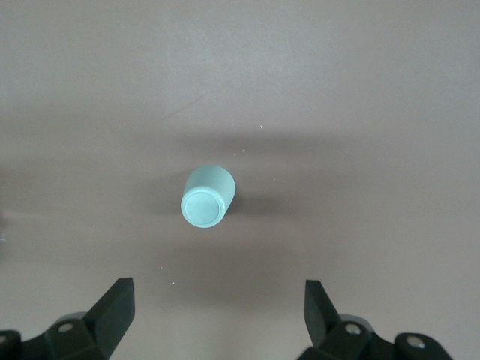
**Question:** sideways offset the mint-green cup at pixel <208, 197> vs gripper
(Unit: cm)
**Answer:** left by 2.9 cm

